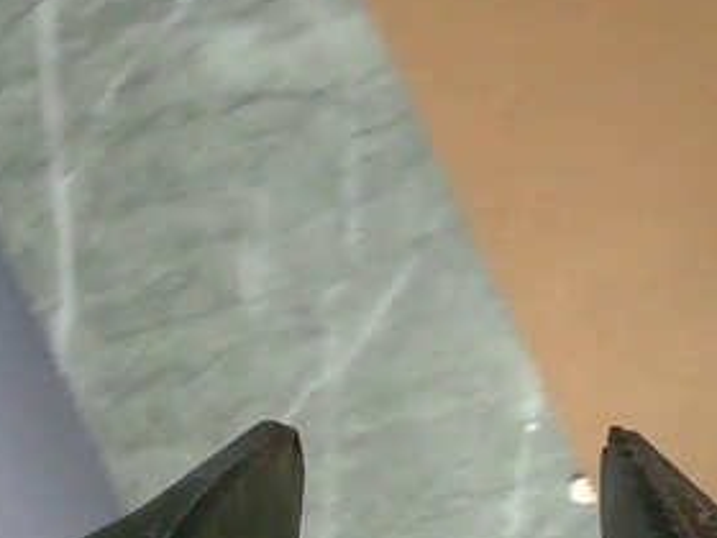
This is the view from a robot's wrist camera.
Query: When you look at this photo, can you tell me which of the two, the spot at column 508, row 170 or the spot at column 124, row 344, is positioned farther away from the camera that took it?
Result: The spot at column 124, row 344.
Query: What's the straight distance from the spot at column 16, row 1 over to the spot at column 508, row 170?
Result: 12.2 cm.
Query: Tell which is farther away: the spot at column 70, row 529 or the spot at column 16, row 1.
Result: The spot at column 70, row 529.
Query: the spot at column 713, row 393 further from lens than the spot at column 126, row 347
(Y/N)
Result: N.
Query: How far away does the spot at column 101, row 119 sit from the point where this was shot?
Result: 27.8 cm.
